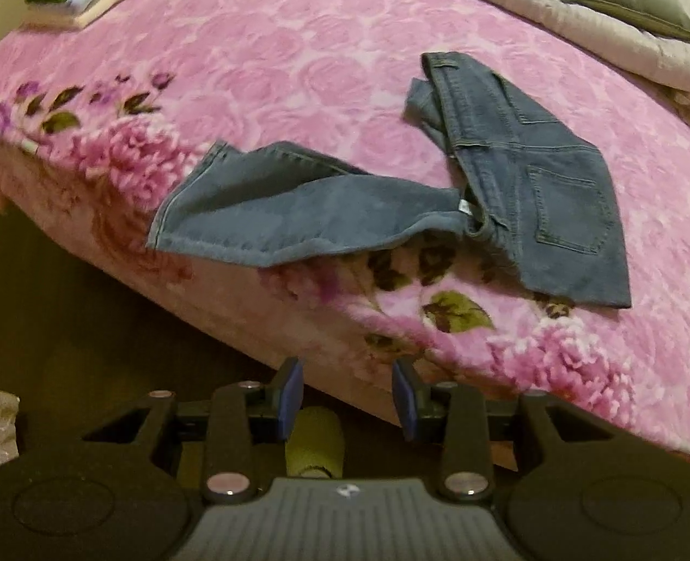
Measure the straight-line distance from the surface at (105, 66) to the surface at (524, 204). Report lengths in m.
about 0.698m

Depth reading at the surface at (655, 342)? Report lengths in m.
about 0.452m

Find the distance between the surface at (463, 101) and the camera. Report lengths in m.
about 0.527m

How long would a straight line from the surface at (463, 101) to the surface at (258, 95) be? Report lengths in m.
about 0.301m

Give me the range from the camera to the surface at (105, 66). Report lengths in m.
about 0.537m

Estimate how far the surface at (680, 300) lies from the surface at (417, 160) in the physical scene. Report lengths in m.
about 0.497m

